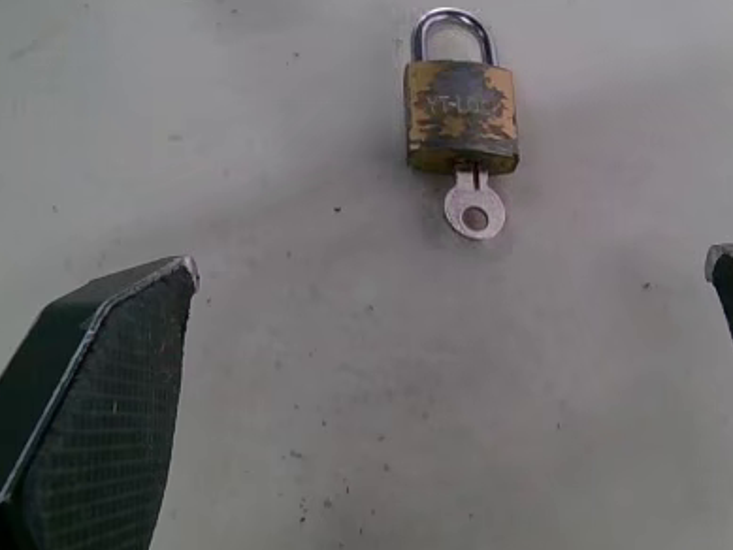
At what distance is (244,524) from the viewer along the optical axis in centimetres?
12.6

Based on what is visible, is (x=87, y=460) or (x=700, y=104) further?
(x=700, y=104)

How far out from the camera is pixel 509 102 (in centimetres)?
15.8

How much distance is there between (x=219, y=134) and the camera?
0.16 metres

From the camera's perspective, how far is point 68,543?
6.4cm

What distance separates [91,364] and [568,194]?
0.12 m

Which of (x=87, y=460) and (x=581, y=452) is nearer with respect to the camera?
(x=87, y=460)

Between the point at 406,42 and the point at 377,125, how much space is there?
0.03 meters

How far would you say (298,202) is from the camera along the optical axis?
0.506ft

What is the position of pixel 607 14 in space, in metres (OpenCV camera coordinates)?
(0.061, -0.066, 0.183)

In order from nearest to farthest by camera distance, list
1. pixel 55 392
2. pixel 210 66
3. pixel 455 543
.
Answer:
pixel 55 392
pixel 455 543
pixel 210 66

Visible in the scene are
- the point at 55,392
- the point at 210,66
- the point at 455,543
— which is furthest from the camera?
the point at 210,66

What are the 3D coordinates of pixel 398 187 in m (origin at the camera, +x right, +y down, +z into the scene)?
(0.007, -0.019, 0.157)

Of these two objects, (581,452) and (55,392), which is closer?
(55,392)

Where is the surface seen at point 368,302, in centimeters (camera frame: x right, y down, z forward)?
(0.0, 0.5, 14.5)

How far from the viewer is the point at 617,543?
127 mm

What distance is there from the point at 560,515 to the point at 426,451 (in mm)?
25

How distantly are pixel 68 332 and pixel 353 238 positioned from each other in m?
0.09

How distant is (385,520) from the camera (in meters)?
0.13

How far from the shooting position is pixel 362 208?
0.507 ft

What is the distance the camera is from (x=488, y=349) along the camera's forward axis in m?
0.14

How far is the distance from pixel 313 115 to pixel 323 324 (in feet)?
0.16

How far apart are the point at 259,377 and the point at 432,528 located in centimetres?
4.0
